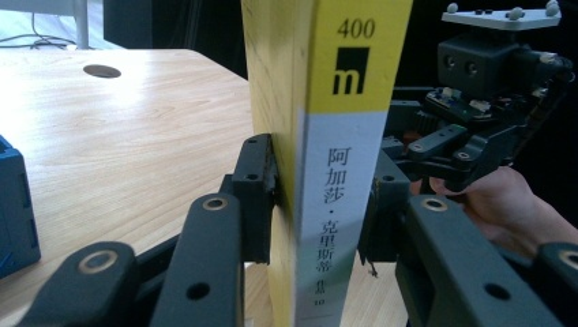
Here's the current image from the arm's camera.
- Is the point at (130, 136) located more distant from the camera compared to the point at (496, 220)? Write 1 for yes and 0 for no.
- 1
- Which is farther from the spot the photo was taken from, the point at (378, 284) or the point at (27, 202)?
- The point at (378, 284)
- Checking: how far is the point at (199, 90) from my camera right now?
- 0.502 metres
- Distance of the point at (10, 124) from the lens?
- 0.295 metres
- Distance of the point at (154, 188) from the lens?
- 0.288 metres
